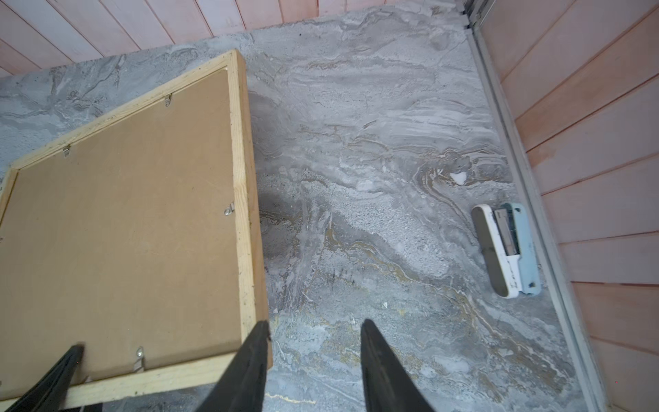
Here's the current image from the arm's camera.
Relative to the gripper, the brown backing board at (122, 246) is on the left.
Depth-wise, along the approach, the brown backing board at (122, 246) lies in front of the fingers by 14.5 centimetres.
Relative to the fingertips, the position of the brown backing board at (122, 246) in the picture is higher.
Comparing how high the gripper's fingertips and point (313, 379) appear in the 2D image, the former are higher.
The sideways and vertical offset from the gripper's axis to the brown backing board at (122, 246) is 20.6 centimetres left and 6.6 centimetres down.
